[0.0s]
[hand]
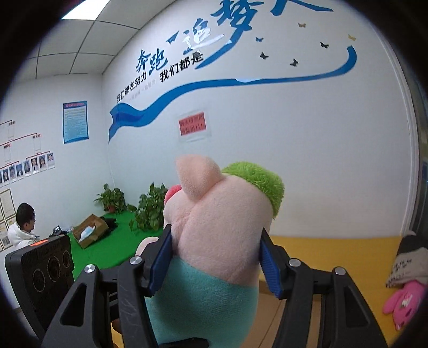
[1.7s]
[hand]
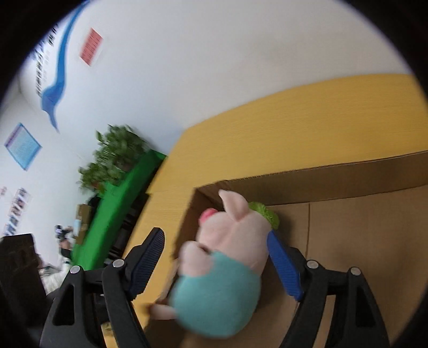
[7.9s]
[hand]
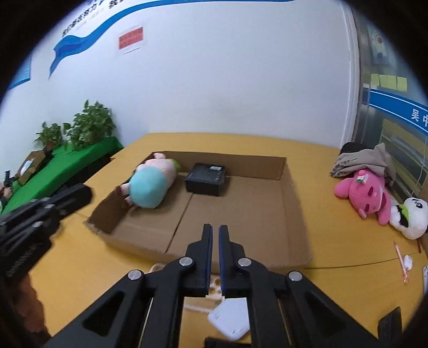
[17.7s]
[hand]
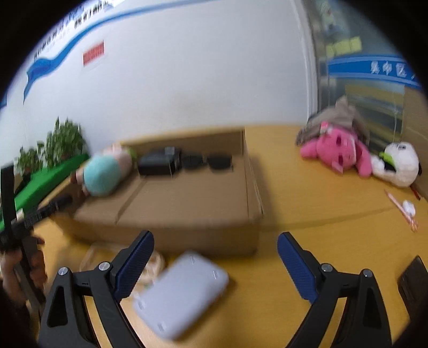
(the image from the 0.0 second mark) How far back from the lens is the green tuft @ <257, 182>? 11.9 cm
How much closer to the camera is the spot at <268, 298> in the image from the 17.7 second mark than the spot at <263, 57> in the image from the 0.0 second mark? 55.3 cm
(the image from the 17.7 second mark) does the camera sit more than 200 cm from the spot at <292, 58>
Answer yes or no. no
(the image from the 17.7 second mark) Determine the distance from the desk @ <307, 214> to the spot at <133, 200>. 35.4 cm
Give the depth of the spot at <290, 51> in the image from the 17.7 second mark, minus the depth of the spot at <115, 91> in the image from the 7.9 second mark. -25.5 cm
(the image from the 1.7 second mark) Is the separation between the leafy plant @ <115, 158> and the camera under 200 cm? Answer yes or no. yes
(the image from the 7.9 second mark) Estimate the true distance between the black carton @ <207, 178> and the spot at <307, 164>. 45.5 cm
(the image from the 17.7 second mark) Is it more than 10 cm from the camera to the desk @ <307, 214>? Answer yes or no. yes
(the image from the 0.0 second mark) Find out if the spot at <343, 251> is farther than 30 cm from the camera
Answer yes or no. yes
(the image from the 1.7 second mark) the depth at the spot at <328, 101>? 32.3 cm
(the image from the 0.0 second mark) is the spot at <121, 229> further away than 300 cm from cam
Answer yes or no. no
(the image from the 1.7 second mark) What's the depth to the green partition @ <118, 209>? 81.6 cm
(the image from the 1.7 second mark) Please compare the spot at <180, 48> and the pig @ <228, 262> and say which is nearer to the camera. the pig @ <228, 262>
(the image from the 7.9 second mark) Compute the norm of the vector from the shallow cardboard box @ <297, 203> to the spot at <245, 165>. 22.0 cm
